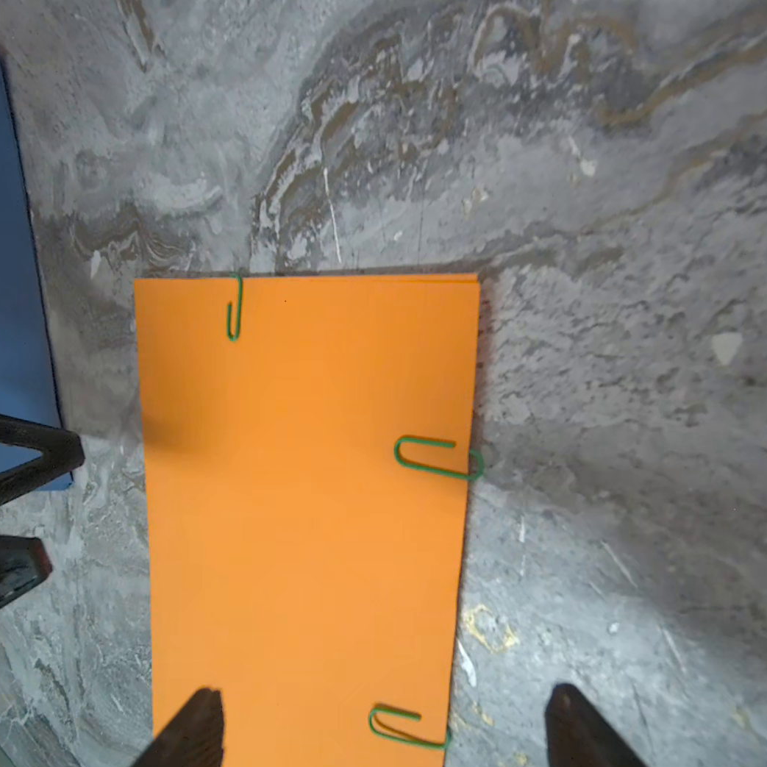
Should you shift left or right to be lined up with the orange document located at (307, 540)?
left
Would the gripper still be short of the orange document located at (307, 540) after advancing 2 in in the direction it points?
yes
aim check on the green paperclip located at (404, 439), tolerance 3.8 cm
yes
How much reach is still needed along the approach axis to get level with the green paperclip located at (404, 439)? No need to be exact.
7 cm
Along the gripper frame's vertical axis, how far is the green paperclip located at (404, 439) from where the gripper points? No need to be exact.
up 2 cm
